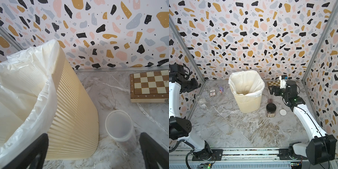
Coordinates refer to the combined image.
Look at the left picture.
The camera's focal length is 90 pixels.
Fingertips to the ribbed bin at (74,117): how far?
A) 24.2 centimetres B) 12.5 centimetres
B
